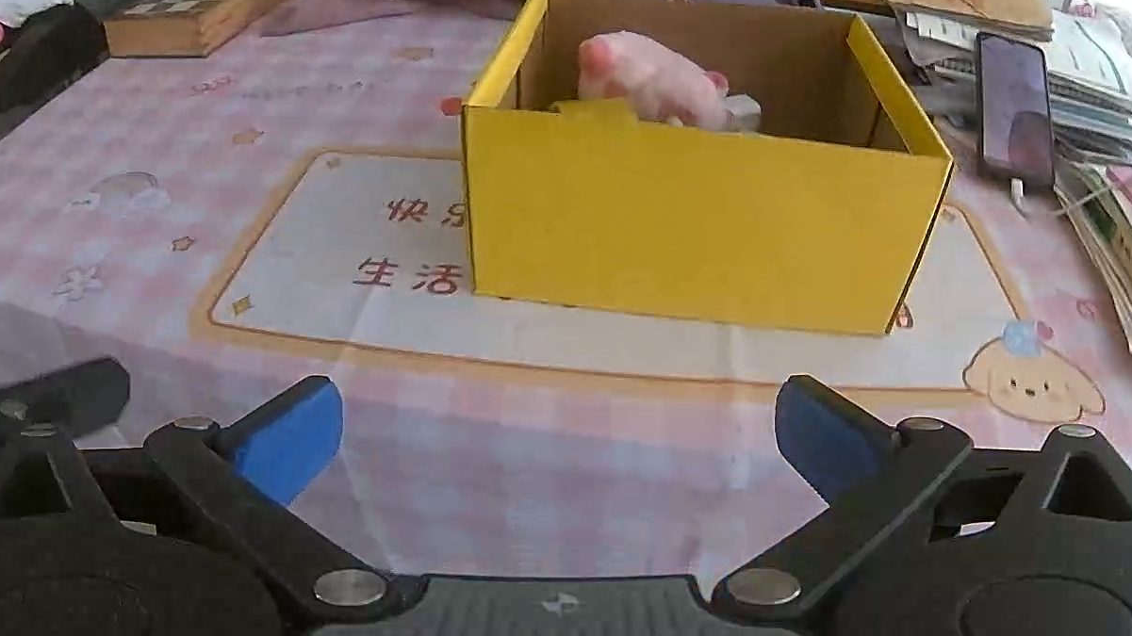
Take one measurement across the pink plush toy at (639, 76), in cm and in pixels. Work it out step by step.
Real size ≈ 10.2 cm
Edges: (577, 55), (726, 106)
Size in pixels = √((726 − 577)² + (106 − 55)²) = 157 px
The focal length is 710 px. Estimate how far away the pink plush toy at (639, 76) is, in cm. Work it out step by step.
Distance from the camera = focal length × real size / size in pixels = 710 × 10.2 / 157 = 46.1 cm
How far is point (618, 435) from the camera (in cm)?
31.8
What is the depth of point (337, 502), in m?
0.39
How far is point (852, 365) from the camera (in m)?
0.35
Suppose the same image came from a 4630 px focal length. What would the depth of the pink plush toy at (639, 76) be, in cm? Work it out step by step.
Distance from the camera = focal length × real size / size in pixels = 4630 × 10.2 / 157 = 300.8 cm
